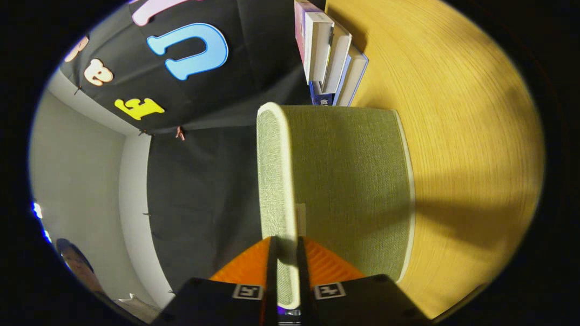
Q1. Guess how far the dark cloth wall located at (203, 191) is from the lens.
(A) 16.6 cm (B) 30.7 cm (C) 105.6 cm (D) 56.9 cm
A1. C

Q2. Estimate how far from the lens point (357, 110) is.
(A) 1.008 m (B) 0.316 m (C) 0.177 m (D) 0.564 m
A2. C

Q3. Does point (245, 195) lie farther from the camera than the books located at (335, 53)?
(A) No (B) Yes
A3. B

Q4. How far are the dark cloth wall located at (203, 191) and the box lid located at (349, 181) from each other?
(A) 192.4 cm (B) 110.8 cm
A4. B

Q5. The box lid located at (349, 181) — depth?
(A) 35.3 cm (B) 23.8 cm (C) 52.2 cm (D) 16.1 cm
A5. D

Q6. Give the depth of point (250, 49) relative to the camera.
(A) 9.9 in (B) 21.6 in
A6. B

